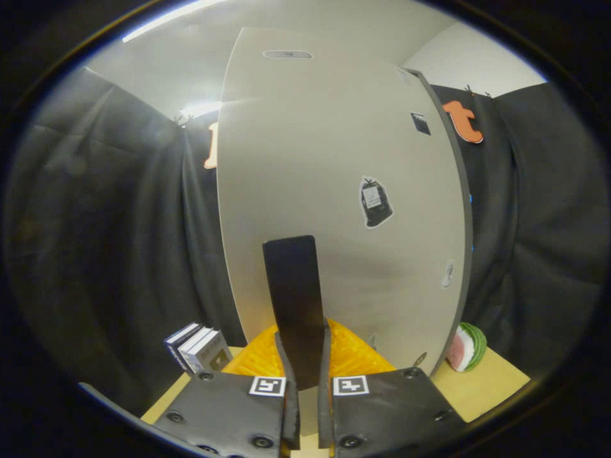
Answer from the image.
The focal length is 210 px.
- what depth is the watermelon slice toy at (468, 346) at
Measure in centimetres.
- 33.5 cm.
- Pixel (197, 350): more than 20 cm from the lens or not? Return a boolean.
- True
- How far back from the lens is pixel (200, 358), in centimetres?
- 39.8 cm.
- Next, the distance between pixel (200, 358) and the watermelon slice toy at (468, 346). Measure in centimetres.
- 72.4 cm.
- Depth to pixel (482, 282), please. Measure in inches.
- 25.0 in.
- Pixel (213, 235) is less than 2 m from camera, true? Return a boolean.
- True
